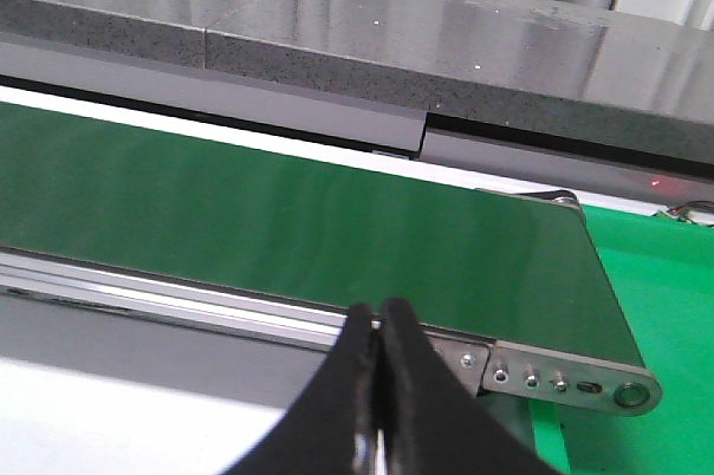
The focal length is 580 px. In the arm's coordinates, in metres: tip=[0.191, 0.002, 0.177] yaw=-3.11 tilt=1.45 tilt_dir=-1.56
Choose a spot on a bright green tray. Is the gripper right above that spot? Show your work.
Bright green tray: at (674, 308)
Where the gripper would land: below the image
Error right in the image: about 0.245 m
Error up in the image: about 0.264 m
Image right, in the arm's axes = (cos(yaw), sin(yaw)) = (cos(-3.11), sin(-3.11)) = (-1.000, -0.032)
Image up, in the arm's axes = (-sin(yaw), cos(yaw)) = (0.032, -1.000)
Move = error right * image right + error up * image up = 0.245 * (-1.000, -0.032) + 0.264 * (0.032, -1.000) = (-0.237, -0.272) m
New position = tip + move = (0.191, 0.002) + (-0.237, -0.272) = (-0.046, -0.270) m
Distance to move = sqrt((-0.237)^2 + (-0.272)^2) = 0.361 m
Lined up (within 0.02 m)? 0.361 >= 0.02, so no
